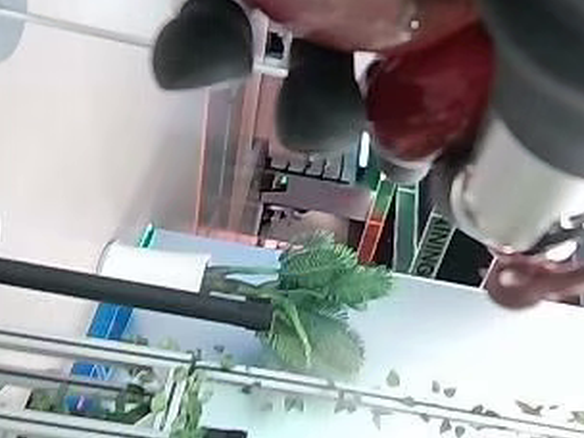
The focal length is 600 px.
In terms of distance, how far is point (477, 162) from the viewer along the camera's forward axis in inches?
3.86

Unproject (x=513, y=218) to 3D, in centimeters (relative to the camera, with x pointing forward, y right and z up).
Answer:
(10.1, 3.9, 0.0)

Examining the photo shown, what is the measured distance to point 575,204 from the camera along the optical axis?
0.091m

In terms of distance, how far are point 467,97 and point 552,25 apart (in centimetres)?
4.4

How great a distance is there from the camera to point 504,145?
0.290ft

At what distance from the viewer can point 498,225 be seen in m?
0.105

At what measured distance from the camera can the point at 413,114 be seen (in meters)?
0.115

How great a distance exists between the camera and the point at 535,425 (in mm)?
1151

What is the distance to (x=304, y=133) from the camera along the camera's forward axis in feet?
0.417

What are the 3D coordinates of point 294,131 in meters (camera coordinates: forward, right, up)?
(0.128, 0.001, 0.019)

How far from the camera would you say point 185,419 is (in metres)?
1.145

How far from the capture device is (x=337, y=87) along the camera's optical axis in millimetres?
121

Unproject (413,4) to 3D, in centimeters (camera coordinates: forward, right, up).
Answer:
(10.2, 2.1, 3.7)
